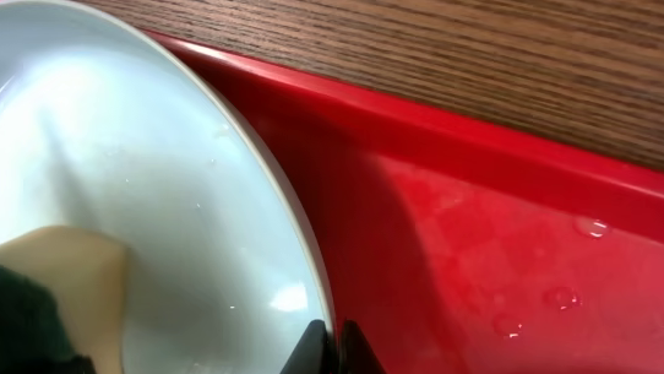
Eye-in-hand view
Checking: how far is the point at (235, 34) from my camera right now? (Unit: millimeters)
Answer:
123
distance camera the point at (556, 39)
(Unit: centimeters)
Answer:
9.8
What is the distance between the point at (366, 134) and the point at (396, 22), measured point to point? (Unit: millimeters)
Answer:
32
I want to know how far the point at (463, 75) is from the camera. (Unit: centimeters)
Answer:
10.6
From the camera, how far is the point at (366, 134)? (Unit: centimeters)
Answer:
10.8
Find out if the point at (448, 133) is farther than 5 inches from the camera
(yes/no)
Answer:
no
